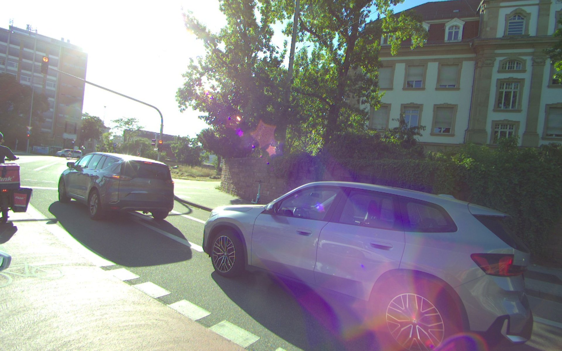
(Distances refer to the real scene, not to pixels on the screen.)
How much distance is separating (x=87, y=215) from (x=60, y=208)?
126 centimetres

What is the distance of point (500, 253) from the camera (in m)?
2.59

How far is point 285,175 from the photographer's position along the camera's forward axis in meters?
13.6

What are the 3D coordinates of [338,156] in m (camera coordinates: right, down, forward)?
(2.29, -1.02, 11.67)

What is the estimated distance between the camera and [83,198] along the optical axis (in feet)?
25.2

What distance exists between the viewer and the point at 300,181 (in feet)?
42.6

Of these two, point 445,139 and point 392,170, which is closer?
point 392,170

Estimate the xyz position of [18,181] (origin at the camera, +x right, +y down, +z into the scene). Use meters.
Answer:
(-5.11, -0.04, 5.58)

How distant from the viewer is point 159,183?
24.4ft

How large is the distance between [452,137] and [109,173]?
2950 centimetres

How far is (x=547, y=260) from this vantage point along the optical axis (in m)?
7.63

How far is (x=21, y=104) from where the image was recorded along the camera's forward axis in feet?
256

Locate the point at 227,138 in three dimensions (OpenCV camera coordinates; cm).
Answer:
(-402, -319, 2126)

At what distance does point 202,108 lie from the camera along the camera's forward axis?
1906 cm

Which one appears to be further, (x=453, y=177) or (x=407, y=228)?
(x=453, y=177)

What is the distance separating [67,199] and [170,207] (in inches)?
147

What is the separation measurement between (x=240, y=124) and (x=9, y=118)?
89.2 metres

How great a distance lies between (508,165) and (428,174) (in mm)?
2025

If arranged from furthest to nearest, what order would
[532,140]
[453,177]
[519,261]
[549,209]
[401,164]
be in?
[532,140] → [401,164] → [453,177] → [549,209] → [519,261]

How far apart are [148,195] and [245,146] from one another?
1065 centimetres

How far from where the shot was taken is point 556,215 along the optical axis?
7430 millimetres

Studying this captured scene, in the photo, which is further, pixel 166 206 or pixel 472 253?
pixel 166 206

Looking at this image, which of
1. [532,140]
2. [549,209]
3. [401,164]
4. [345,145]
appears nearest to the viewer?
[549,209]
